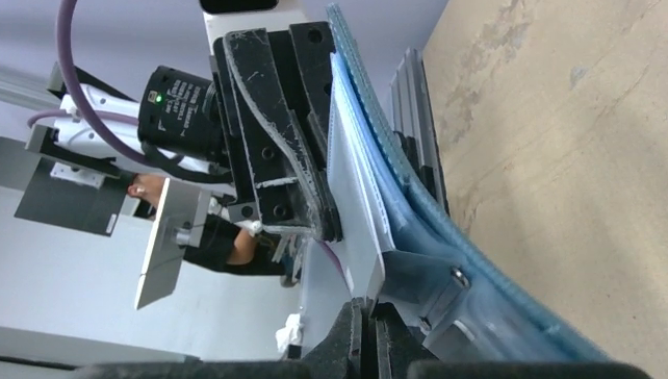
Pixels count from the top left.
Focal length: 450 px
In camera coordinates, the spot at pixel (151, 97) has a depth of 0.303 metres.
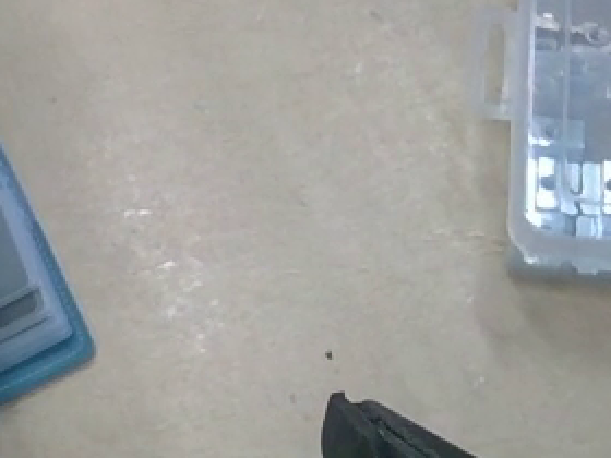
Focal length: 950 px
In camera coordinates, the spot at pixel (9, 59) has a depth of 0.380 metres.
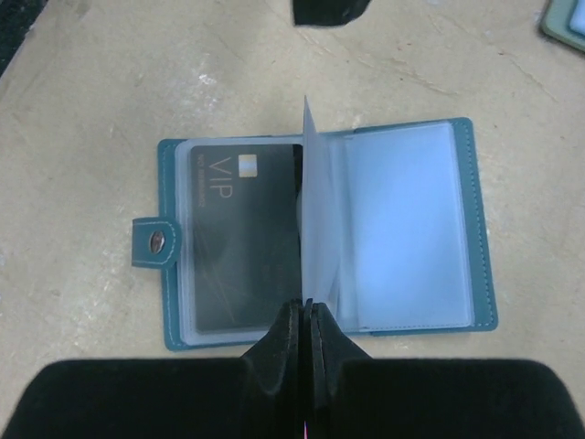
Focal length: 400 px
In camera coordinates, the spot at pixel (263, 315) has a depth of 0.184 metres.
